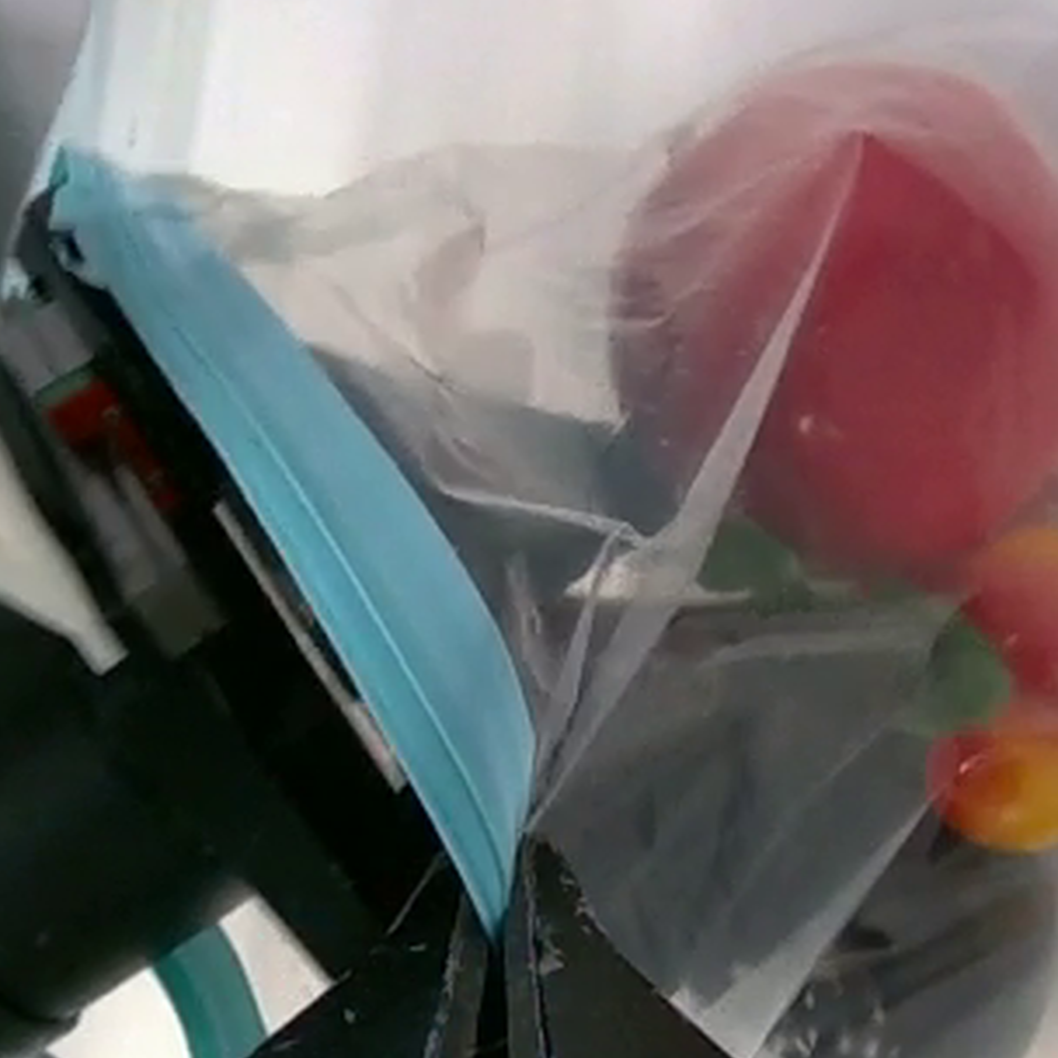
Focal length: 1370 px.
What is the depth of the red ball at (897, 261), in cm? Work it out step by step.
Real span ≈ 8.5 cm
Opposite edges: (744, 510), (998, 98)
Apparent span = √((998 - 744)² + (510 - 98)²) = 484 px
Depth = focal length · real span / apparent span = 1370 · 8.5 / 484 = 24.1 cm
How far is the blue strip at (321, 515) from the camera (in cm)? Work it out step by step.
Real span ≈ 1.4 cm
Opposite edges: (271, 546), (396, 470)
Apparent span = √((396 - 271)² + (546 - 470)²) = 146 px
Depth = focal length · real span / apparent span = 1370 · 1.4 / 146 = 13.1 cm
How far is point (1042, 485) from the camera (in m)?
0.24
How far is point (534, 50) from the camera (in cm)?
29.0
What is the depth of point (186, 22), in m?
0.35
